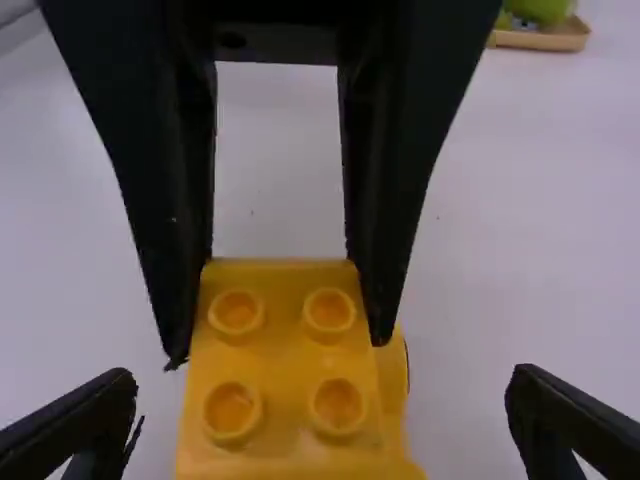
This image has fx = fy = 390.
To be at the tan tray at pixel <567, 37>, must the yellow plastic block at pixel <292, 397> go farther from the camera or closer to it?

farther

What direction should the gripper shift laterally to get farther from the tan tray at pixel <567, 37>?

left

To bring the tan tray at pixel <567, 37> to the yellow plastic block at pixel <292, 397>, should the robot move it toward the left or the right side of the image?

left

